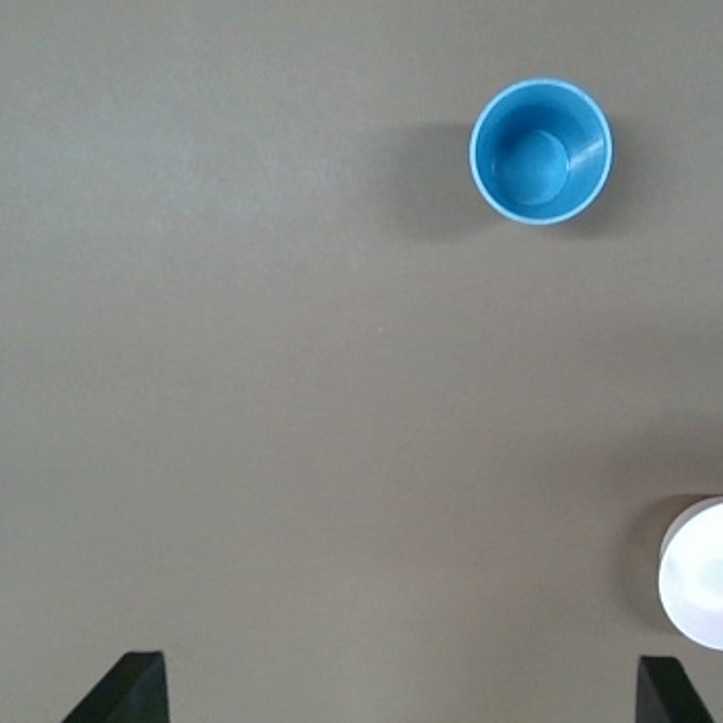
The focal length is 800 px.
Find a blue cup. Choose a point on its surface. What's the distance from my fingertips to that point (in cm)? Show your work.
Where the fingertips would meet: pixel (401, 704), depth ≈ 16.4 cm
Blue cup: pixel (542, 151), depth ≈ 56.0 cm
Ahead = object depth - fingertip depth = 56.0 - 16.4 = 39.6 cm
Right of the fingertips ≈ 7.4 cm
Down from the fingertips ≈ -23.8 cm
Total distance = √(ahead² + right² + down²) = √(39.6² + 7.4² + (-23.8)²) = 46.8 cm
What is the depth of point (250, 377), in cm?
60.2
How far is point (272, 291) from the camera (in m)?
0.589
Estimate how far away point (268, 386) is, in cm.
60.3
